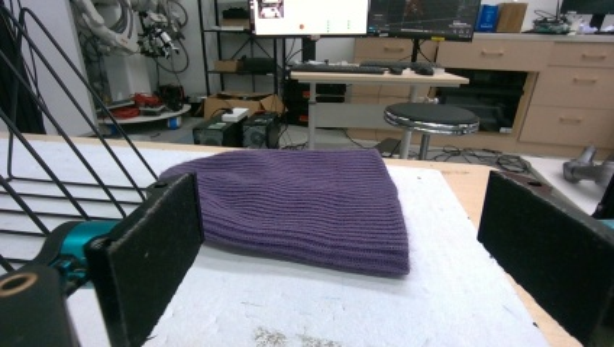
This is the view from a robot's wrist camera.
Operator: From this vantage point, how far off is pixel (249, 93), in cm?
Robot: Maybe 317.3 centimetres.
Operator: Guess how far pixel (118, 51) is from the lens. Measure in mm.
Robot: That's 2533 millimetres.
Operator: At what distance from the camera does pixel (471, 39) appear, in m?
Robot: Somewhere near 1.570 metres.
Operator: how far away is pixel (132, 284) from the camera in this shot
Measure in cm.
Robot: The camera is 6.2 centimetres from pixel (132, 284).
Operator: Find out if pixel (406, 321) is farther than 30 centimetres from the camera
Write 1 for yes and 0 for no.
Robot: 0
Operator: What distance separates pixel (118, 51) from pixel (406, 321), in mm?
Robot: About 3033 millimetres.
